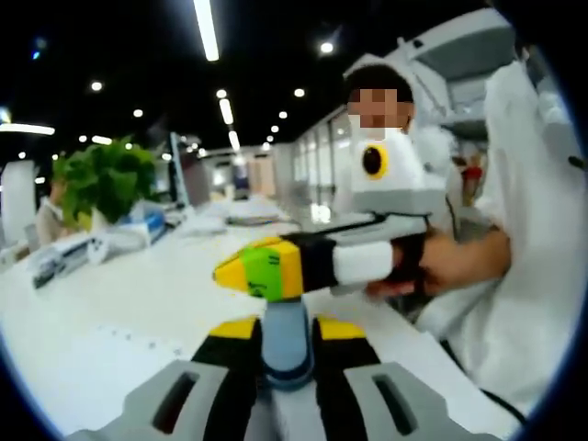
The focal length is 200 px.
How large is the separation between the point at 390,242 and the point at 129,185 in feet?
1.456

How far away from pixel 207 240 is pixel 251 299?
24.0 centimetres

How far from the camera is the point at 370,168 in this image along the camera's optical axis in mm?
145

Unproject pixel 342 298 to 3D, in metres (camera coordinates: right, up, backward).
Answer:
(0.045, -0.063, -0.166)

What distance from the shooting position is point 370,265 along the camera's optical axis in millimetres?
95

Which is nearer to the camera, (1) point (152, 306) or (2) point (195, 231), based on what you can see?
(1) point (152, 306)

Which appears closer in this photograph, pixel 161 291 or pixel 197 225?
pixel 161 291

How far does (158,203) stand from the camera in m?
0.446

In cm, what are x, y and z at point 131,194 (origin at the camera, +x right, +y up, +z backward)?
(-33.5, 7.1, -30.3)

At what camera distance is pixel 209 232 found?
39.1 cm

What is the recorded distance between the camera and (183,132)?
4.259 meters

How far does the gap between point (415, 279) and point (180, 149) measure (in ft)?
1.946

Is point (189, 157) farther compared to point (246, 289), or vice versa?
point (189, 157)

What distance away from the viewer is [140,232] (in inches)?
12.52

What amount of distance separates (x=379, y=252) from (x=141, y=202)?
479 millimetres

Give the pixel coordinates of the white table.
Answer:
[110, 294]

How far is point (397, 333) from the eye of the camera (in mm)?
111

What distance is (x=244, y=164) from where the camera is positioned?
5869mm

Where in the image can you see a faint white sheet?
(129, 342)
